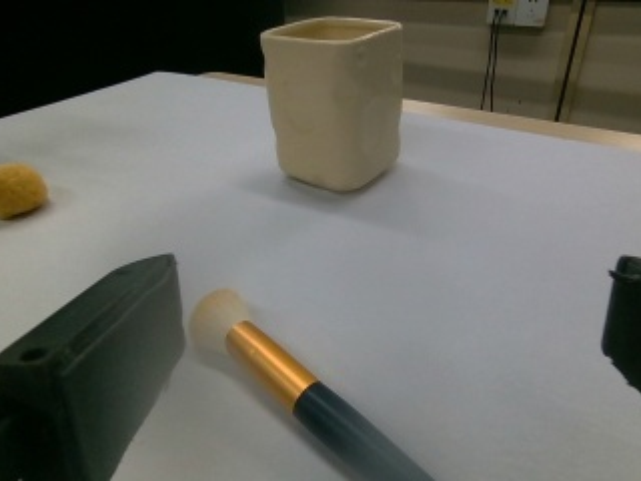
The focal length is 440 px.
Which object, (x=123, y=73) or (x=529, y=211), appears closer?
(x=529, y=211)

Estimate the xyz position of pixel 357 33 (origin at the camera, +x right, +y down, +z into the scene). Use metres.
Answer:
(0.029, -0.158, 0.328)

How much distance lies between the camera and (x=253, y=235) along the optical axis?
11.49 inches

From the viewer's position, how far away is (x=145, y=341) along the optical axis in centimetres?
7.7

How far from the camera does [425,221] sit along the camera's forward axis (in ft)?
0.942

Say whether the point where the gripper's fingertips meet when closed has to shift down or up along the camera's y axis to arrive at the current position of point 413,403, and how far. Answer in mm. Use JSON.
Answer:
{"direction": "down", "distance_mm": 62}

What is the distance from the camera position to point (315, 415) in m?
0.162

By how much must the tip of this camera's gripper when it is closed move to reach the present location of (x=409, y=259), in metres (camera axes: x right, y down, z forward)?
(0.036, 0.005, 0.144)

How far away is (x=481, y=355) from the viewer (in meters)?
0.194

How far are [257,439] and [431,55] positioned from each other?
5.067 feet

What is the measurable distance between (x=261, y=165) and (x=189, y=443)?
252 millimetres

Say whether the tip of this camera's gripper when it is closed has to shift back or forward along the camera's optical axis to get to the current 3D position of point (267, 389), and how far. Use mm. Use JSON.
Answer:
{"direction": "forward", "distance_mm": 69}

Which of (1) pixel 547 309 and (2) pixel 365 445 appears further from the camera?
(1) pixel 547 309

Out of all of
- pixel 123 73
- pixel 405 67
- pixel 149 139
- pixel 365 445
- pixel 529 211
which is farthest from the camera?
pixel 405 67

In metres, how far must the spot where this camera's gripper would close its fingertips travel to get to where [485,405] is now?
0.101

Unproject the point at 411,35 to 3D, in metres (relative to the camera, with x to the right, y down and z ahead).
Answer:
(0.317, -0.711, 1.481)

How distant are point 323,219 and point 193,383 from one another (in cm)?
14.2

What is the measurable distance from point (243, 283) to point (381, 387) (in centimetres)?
10.3

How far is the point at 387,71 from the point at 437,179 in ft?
0.297

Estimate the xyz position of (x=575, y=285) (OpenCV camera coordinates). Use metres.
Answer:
(0.137, 0.024, 0.224)

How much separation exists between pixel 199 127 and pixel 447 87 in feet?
4.112

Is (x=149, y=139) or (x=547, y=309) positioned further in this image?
(x=149, y=139)

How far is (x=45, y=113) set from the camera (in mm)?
555

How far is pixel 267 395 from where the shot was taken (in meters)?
0.189

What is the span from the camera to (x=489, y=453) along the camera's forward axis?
158mm

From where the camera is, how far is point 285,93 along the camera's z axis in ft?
0.989

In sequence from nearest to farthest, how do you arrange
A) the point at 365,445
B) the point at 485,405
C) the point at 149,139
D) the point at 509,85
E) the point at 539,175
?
the point at 365,445 → the point at 485,405 → the point at 539,175 → the point at 149,139 → the point at 509,85
